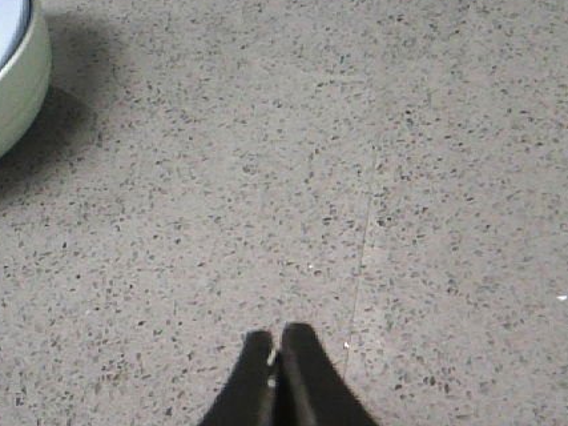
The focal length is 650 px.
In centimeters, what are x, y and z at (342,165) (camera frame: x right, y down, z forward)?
(2.6, -2.1, 28.6)

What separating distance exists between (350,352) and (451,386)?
3.6 centimetres

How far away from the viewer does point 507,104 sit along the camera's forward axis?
291 mm

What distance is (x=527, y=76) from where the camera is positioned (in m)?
0.300

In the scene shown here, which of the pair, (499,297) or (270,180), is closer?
(499,297)

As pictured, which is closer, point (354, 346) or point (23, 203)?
point (354, 346)

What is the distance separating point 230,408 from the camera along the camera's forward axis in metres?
0.086

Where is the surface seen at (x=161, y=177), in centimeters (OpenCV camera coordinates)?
(-5.6, -1.6, 29.7)

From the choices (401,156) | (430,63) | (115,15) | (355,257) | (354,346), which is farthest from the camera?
(115,15)

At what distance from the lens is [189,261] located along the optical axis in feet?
0.885

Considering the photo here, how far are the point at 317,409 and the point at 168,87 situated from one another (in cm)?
26.9

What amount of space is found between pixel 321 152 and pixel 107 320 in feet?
0.379

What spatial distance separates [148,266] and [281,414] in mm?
189

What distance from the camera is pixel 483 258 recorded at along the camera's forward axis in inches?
9.88

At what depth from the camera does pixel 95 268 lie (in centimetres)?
27.5

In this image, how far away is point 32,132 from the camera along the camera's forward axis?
0.327m

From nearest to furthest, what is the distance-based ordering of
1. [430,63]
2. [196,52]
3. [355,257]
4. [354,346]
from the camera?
1. [354,346]
2. [355,257]
3. [430,63]
4. [196,52]

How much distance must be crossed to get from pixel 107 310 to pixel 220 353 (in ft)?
0.170

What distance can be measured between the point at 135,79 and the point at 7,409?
0.563ft

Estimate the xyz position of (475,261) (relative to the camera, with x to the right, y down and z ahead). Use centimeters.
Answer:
(7.3, 1.8, 25.1)

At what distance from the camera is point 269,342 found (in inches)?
4.21

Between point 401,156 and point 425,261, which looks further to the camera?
point 401,156

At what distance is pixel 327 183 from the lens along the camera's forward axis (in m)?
0.282
